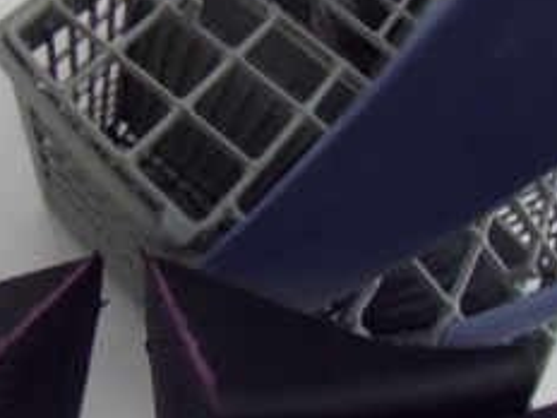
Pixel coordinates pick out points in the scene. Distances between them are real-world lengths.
distance the spot at x=219, y=323 to the spot at x=42, y=78: 8.3 cm
range to the spot at x=73, y=123: 12.2 cm
the spot at x=303, y=330–the spot at x=162, y=3 distance: 9.7 cm
range to the spot at x=162, y=3: 13.0 cm
more distant of the spot at x=219, y=323 / the spot at x=123, y=186: The spot at x=123, y=186
the spot at x=73, y=123 → the spot at x=51, y=20 length: 2.8 cm
